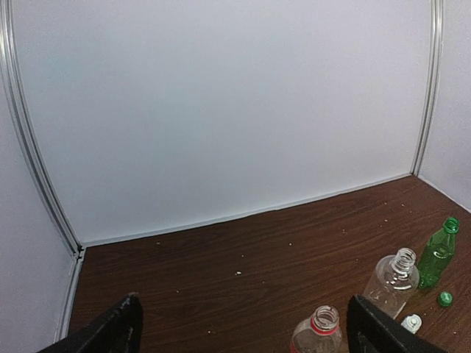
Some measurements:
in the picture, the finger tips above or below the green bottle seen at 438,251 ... below
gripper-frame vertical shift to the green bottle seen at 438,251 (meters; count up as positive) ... -0.165
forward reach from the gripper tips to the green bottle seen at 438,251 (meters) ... 0.198
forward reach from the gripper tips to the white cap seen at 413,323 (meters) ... 0.119
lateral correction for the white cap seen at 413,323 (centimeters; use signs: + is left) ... -28.6
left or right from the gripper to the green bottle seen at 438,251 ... right
